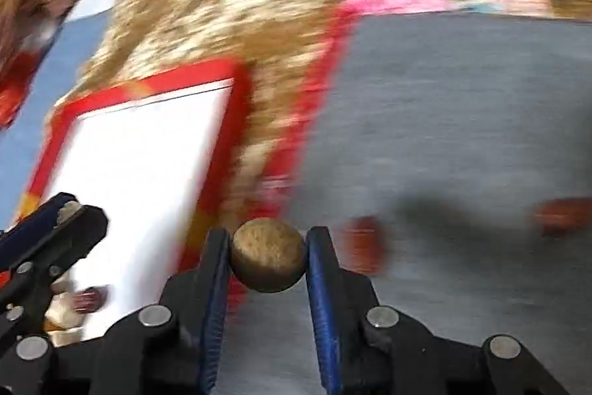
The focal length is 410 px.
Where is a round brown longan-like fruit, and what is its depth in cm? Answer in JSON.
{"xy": [268, 255], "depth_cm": 10.4}
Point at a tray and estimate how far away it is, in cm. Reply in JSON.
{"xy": [145, 100], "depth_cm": 35.7}
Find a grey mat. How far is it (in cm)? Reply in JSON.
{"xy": [567, 126], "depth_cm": 15.5}
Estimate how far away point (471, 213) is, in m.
0.17
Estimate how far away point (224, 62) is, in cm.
29.2
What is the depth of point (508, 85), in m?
0.18
